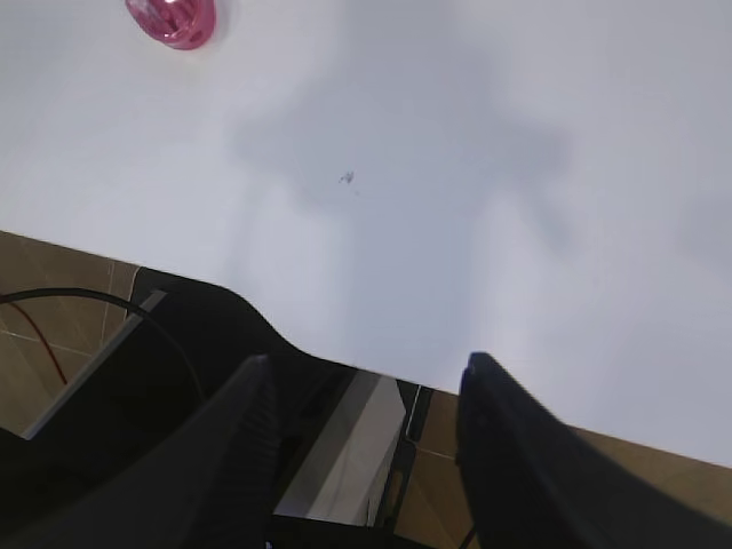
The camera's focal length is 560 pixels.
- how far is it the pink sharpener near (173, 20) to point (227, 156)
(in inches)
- The distance is about 3 inches.
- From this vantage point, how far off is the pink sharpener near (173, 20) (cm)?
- I'd say 28 centimeters.
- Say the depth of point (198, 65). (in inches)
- Looks like 12 inches.
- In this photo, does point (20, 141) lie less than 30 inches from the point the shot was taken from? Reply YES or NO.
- YES.
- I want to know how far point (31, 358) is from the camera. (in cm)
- Around 120 centimeters.
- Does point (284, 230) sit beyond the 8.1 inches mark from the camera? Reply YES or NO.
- YES.
